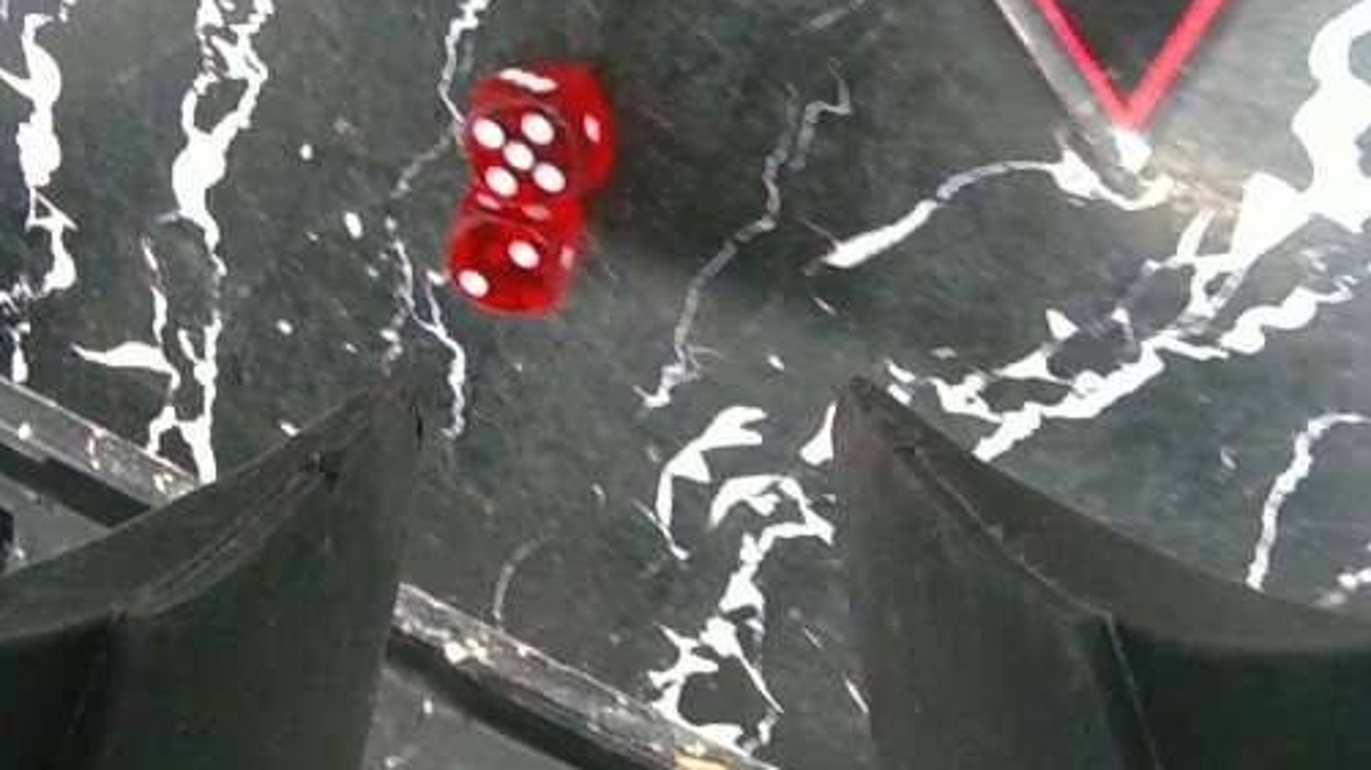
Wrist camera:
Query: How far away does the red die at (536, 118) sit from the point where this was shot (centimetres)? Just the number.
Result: 15.5
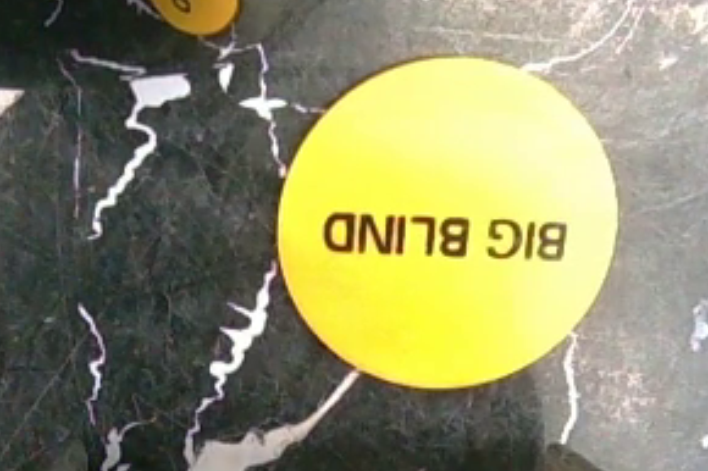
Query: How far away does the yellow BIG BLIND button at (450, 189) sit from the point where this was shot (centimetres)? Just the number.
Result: 13.4
